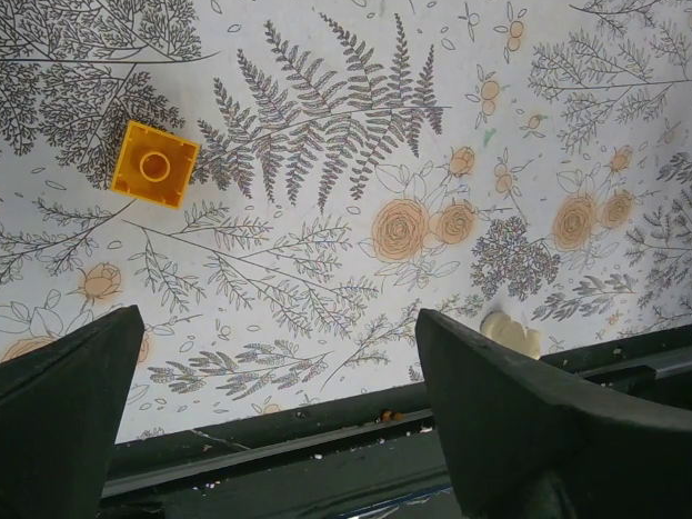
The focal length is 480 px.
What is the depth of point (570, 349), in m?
0.39
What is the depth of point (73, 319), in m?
0.24
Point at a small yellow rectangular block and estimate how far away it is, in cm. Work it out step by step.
Pixel: (158, 155)
Edge pixels: (119, 154), (189, 177)
Apparent size = sqrt((189 - 119)^2 + (177 - 154)^2) = 74 px
True size: about 3.1 cm
Distance = focal length * true size / apparent size = 480 * 3.1 / 74 = 20.1 cm
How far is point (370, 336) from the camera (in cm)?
31.1
